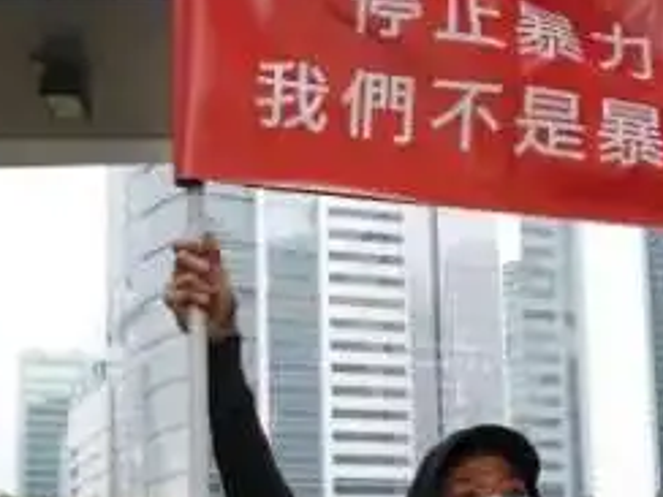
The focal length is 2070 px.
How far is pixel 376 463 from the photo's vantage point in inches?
2397

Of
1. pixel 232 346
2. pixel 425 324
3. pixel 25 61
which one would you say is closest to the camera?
pixel 232 346

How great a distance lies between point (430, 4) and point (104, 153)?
22.0 ft

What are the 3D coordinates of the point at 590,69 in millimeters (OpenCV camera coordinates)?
(512, -354, 4056)

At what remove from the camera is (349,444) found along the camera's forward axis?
204ft

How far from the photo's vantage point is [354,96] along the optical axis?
391 cm

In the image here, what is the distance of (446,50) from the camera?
13.1 ft

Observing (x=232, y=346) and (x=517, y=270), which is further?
(x=517, y=270)

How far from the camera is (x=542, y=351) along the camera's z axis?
226 feet

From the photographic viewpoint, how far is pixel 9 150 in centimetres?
1099

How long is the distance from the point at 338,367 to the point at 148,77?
51404 millimetres

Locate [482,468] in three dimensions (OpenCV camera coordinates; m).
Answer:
(0.26, 0.38, 3.57)

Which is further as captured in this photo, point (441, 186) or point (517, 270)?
point (517, 270)

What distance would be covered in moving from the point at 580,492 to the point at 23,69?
211 feet

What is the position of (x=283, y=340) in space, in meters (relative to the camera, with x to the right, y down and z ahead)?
(-1.41, 2.77, 62.40)

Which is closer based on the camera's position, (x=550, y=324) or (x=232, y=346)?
(x=232, y=346)

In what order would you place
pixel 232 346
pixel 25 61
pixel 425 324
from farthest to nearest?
pixel 425 324 > pixel 25 61 > pixel 232 346

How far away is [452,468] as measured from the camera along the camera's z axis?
358cm

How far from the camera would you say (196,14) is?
3.84 metres

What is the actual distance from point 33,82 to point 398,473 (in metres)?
50.9

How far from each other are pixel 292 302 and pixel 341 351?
2030 millimetres

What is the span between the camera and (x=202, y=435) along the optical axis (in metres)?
3.68

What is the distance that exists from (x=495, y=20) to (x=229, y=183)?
2.33 feet
